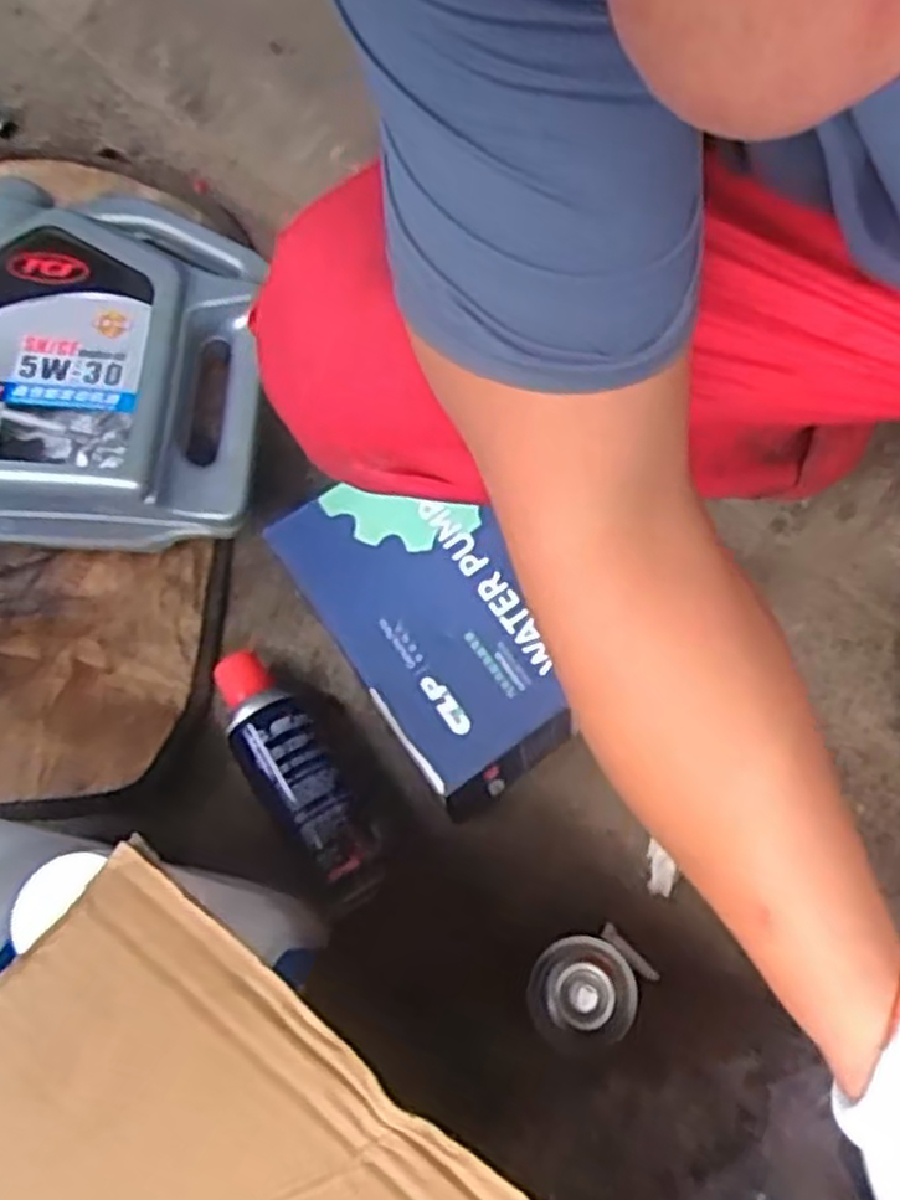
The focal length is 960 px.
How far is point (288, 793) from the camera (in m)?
0.63
